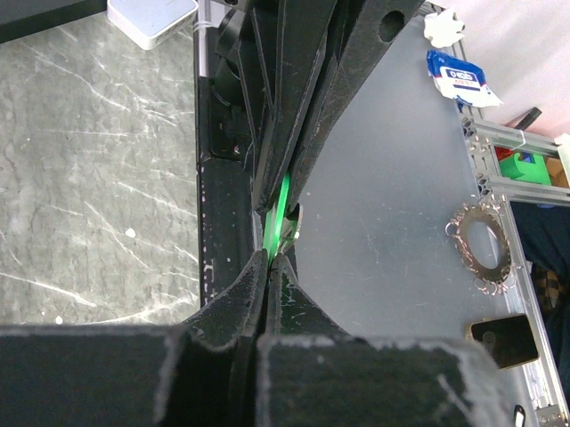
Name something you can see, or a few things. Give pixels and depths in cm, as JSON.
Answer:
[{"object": "green key", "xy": [277, 219], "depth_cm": 14.6}]

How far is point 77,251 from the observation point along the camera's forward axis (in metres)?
0.38

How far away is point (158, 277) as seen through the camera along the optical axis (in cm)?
40.9

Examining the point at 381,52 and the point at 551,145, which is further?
the point at 551,145

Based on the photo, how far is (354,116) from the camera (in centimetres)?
61.0

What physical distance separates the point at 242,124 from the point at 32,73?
23.9 centimetres

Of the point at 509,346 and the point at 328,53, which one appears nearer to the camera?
the point at 328,53

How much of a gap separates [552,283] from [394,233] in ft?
2.05

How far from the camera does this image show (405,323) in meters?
0.52

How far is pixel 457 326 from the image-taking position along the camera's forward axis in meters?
0.56

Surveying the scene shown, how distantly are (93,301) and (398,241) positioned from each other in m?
0.41

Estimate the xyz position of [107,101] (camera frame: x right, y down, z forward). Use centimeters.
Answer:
(-20.6, -13.0, 44.7)

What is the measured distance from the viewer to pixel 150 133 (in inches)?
18.02

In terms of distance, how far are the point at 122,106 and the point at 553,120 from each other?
6.190 ft

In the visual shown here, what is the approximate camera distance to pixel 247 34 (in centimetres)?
16.8

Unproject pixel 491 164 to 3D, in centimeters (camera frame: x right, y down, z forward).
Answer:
(39.9, -9.6, 73.6)

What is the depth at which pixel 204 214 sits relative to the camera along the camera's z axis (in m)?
0.45

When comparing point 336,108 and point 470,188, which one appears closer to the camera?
point 336,108
